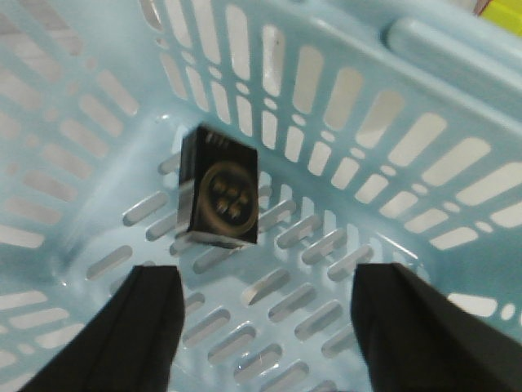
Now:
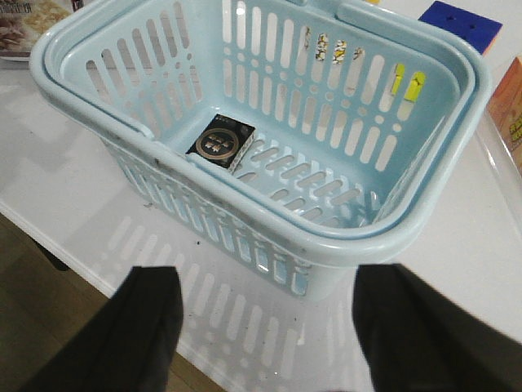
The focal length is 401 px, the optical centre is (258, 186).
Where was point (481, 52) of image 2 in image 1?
out of view
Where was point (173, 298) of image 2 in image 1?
on the gripper
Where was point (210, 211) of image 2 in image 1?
out of view
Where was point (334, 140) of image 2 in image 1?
[361, 193]
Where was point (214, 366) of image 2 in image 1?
out of view
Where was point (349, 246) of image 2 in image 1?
out of view
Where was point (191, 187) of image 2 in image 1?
out of view
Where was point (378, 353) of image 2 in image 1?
on the gripper
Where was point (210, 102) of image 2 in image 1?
[154, 106]
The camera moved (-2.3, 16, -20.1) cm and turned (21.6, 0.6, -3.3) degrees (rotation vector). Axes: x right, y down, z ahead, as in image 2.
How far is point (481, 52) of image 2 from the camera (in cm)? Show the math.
Match in image 1: out of view, so can't triangulate
Depth by eye ≈ 46.4 cm
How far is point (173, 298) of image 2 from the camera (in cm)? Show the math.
Match in image 1: it moves with the camera, so can't triangulate
Depth by eye ≈ 10.4 cm
